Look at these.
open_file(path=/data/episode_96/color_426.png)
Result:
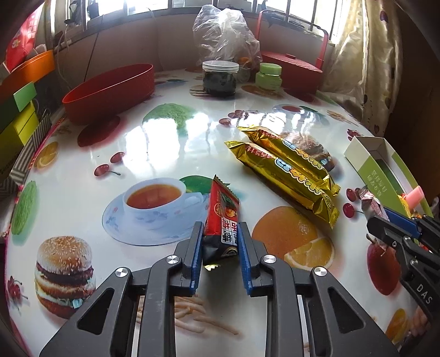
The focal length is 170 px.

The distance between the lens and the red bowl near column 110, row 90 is 20.1 centimetres.
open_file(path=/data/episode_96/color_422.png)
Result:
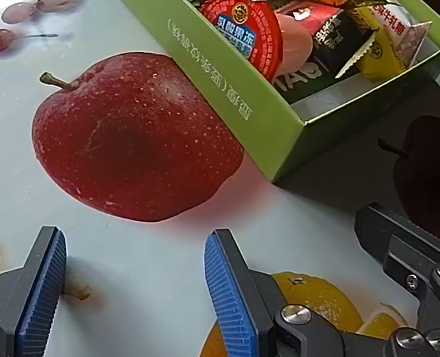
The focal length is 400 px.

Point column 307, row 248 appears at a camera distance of 14.4 centimetres.
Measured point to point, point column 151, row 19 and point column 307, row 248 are 12.6 centimetres apart.
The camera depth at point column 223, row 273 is 10.4 centimetres.
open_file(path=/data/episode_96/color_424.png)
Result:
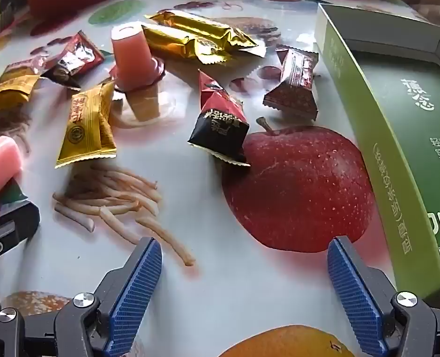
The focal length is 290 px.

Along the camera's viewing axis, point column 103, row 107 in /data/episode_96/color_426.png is 21.5 centimetres out.
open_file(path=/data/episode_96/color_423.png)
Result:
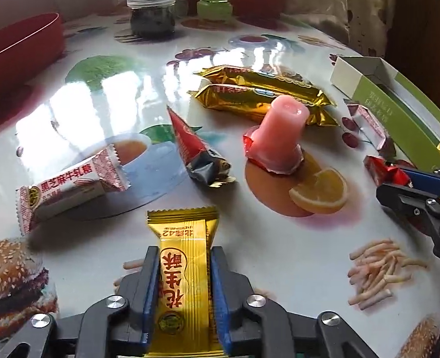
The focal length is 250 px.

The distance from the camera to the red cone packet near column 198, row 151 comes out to 13.8 centimetres.
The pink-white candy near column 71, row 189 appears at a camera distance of 12.2 centimetres.
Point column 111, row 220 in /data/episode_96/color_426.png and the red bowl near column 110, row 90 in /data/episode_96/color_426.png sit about 21.3 centimetres from each other.
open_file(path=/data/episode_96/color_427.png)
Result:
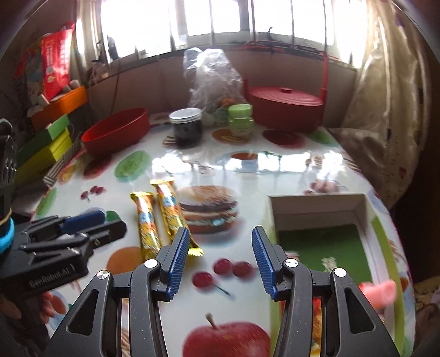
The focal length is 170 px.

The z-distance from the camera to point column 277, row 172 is 26.3 centimetres.
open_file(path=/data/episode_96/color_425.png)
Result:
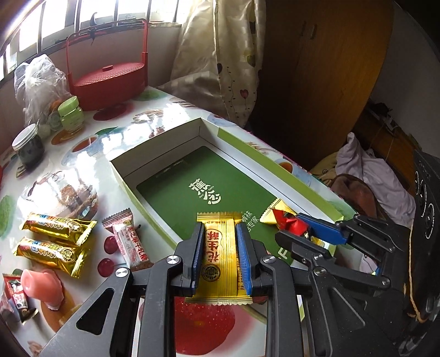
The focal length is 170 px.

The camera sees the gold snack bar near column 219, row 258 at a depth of 9.9 centimetres.
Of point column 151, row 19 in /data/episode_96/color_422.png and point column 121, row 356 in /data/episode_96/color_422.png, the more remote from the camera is point column 151, row 19 in /data/episode_96/color_422.png.
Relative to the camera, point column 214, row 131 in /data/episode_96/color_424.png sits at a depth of 14.0 centimetres.
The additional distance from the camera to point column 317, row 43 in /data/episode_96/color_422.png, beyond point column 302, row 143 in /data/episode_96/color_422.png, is 4.2 centimetres.
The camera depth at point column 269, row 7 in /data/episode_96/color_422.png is 14.1 centimetres.
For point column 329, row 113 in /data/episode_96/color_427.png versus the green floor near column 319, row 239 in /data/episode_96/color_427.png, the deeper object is point column 329, row 113 in /data/episode_96/color_427.png.
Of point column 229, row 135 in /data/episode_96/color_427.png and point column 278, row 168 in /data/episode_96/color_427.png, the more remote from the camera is point column 229, row 135 in /data/episode_96/color_427.png.
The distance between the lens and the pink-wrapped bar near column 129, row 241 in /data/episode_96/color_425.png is 13.1 centimetres.
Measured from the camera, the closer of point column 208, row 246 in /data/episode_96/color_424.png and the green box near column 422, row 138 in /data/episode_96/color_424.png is point column 208, row 246 in /data/episode_96/color_424.png.
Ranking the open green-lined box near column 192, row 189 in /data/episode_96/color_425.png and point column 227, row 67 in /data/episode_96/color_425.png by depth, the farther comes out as point column 227, row 67 in /data/episode_96/color_425.png.
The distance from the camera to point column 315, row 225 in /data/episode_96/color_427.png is 18.2 centimetres.
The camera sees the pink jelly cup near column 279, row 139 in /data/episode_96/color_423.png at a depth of 15.8 centimetres.
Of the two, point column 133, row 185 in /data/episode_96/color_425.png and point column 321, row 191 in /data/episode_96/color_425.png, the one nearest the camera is point column 133, row 185 in /data/episode_96/color_425.png.
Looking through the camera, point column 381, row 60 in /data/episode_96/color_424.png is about 21.4 centimetres away.
